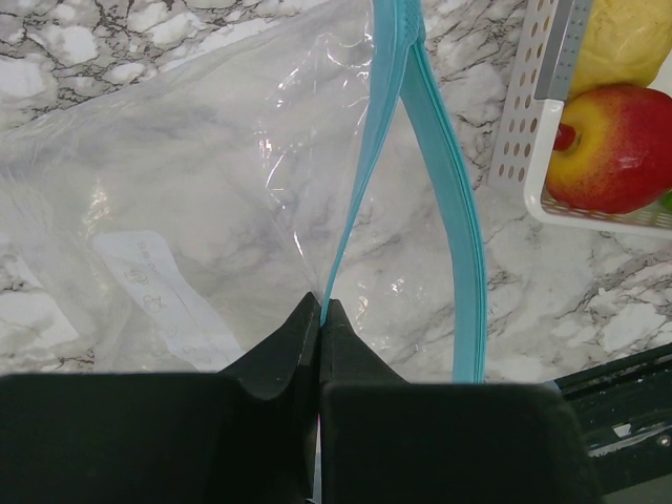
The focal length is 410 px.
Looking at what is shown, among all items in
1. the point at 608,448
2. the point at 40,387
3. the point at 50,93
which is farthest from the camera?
the point at 608,448

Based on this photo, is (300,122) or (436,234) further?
(436,234)

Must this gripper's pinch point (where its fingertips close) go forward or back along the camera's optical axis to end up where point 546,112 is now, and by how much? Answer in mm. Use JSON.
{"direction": "forward", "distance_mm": 65}

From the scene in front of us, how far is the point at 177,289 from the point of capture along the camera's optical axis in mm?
314

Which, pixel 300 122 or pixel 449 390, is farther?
pixel 300 122

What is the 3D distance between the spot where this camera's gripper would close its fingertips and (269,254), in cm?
16.9

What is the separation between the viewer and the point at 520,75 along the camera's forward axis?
26.9 cm

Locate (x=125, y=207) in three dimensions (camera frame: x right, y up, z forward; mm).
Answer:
(-152, 35, 291)

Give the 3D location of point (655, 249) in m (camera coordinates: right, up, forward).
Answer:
(0.262, 0.006, 0.336)

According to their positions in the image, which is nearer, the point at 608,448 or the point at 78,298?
the point at 78,298

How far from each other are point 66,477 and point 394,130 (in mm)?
286

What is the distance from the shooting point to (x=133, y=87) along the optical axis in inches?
10.54

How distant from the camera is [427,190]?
0.30 metres

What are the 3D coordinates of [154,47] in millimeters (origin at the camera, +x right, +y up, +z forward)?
(-118, 135, 262)

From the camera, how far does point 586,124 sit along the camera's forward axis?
0.737ft

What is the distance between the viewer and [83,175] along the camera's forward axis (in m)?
0.28

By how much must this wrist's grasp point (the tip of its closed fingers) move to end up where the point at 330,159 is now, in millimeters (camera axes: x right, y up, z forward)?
(0, 89, 145)

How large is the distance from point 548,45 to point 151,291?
0.996 ft

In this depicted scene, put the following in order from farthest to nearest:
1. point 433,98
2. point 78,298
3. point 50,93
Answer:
point 78,298, point 50,93, point 433,98

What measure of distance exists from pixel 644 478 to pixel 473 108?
407 mm

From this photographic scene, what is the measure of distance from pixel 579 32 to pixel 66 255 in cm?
35.0

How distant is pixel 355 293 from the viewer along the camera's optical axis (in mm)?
324

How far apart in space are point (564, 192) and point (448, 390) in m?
0.25

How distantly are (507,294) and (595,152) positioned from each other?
14.5 cm

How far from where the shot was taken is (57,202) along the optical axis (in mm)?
285

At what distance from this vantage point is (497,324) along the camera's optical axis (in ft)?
1.13

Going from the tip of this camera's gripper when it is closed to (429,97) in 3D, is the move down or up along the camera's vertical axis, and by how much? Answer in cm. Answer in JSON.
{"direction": "up", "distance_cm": 6.7}
